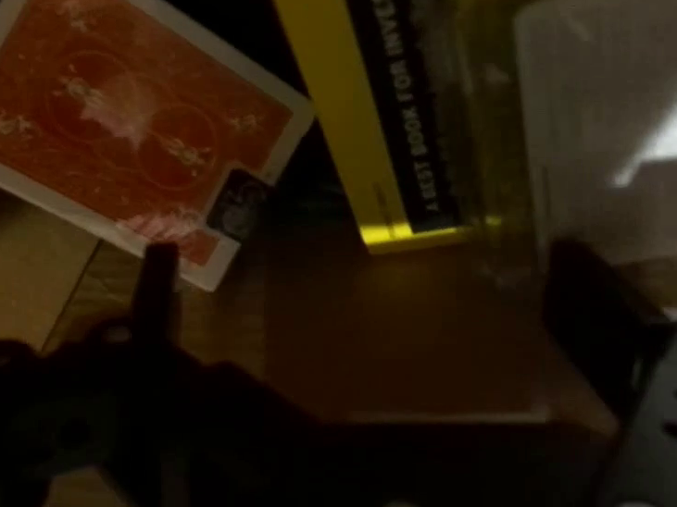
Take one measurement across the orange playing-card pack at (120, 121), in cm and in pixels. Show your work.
True span ≈ 6.5 cm
Edges: (66, 219), (182, 14)
Span in pixels = √((182 − 66)² + (219 − 14)²) = 236 px
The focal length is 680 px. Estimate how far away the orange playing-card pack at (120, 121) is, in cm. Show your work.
Depth = focal length × true span ÷ span in pixels = 680 × 6.5 ÷ 236 = 18.7 cm
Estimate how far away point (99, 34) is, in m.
0.180
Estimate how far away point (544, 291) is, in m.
0.164
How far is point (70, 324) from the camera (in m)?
0.233
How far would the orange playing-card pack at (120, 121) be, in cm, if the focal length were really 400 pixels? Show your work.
Depth = focal length × true span ÷ span in pixels = 400 × 6.5 ÷ 236 = 11.0 cm
